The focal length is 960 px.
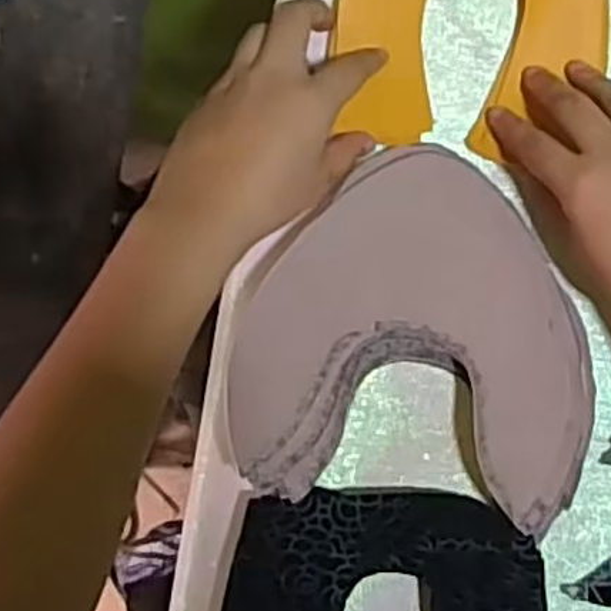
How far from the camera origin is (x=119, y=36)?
542mm

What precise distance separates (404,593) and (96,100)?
1.022 ft

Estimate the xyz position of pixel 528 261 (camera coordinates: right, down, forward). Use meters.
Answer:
(0.111, -0.021, 0.467)

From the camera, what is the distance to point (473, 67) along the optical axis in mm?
508

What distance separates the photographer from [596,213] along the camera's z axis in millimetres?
425

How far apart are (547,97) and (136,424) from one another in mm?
252

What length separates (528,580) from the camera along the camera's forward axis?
18.21 inches

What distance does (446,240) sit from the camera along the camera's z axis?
475 mm

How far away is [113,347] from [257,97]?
0.13 m

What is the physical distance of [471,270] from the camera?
18.59 inches

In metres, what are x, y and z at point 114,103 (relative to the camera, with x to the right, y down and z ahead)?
(-0.103, -0.111, 0.546)

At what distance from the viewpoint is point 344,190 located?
1.577ft

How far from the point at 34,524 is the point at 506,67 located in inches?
12.72

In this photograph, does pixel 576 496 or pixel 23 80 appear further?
pixel 23 80

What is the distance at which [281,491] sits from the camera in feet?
1.54

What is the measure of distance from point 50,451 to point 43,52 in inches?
10.30

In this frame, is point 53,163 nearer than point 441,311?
No

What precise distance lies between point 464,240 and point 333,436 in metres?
0.12

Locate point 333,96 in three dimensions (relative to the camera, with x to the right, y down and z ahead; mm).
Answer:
(14, -96, 446)

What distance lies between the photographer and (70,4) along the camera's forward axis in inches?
21.57
